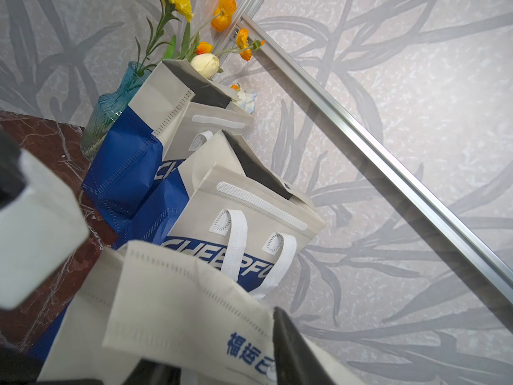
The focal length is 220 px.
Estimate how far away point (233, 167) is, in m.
0.237
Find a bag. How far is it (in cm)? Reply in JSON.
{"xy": [245, 222], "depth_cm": 24.0}
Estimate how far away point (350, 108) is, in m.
0.446
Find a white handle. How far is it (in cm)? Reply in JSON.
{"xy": [280, 239], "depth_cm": 28.5}
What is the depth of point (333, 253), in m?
0.471
